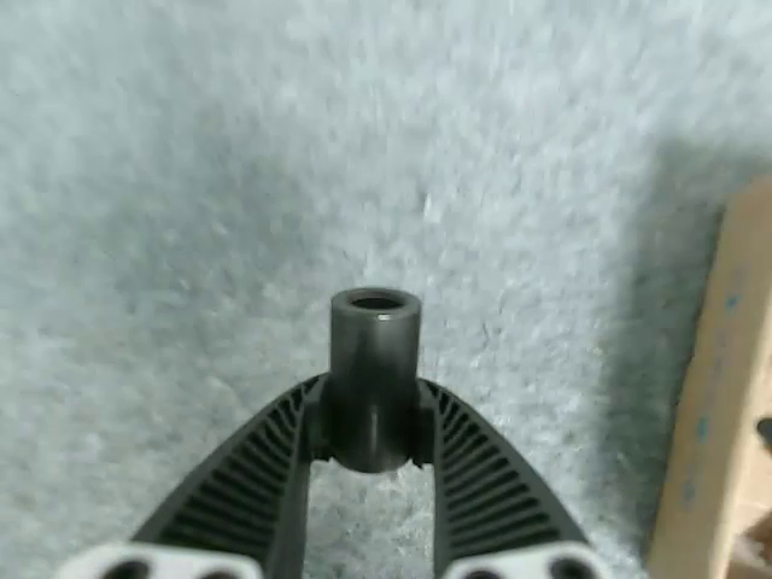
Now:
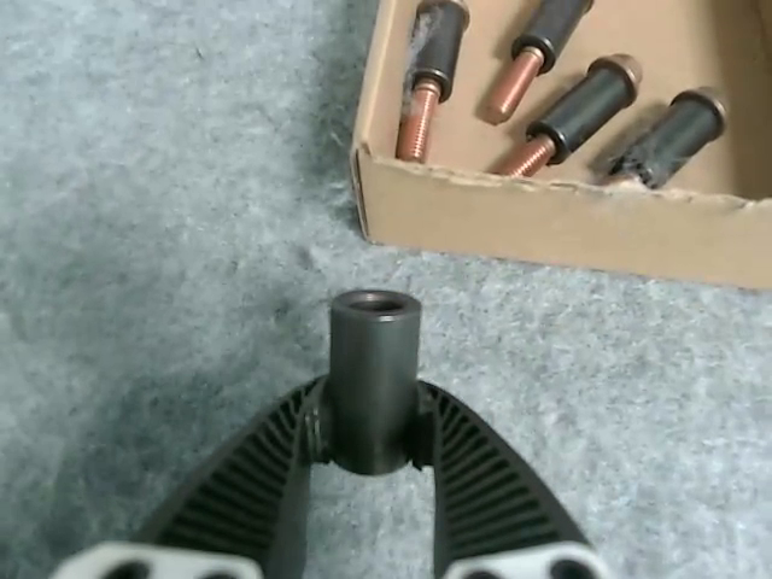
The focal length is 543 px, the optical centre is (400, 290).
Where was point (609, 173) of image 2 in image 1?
out of view
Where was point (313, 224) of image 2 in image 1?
[600, 548]
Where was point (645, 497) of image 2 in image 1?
out of view
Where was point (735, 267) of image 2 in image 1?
out of view
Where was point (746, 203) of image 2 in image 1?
out of view
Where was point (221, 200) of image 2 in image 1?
hidden
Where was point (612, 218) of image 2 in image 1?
out of view
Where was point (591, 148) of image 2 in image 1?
out of view
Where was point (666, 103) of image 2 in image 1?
out of view
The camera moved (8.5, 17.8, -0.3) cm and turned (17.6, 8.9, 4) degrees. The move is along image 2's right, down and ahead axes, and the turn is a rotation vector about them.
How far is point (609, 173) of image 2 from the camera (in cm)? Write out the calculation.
Same point in image 1: out of view, so can't triangulate
Depth by eye ≈ 18.5 cm
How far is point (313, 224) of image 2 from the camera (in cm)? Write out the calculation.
Same point in image 1: (600, 548)
Lens distortion: small
Without the rotation = (600, 548) rotated by (-17.6, -8.9, -4) degrees = (567, 758)
Shift in y = 758 − 224 = 534 px
Pixels from centre = 758 − 290 = 468 px
Depth = (focal length × move down − pixels from centre × move ahead) / shift = (543 × 17.8 − 468 × (-0.3)) / 534 = (9665.4 − (-140.4)) / 534 = 9805.8 / 534 = 18.4 cm
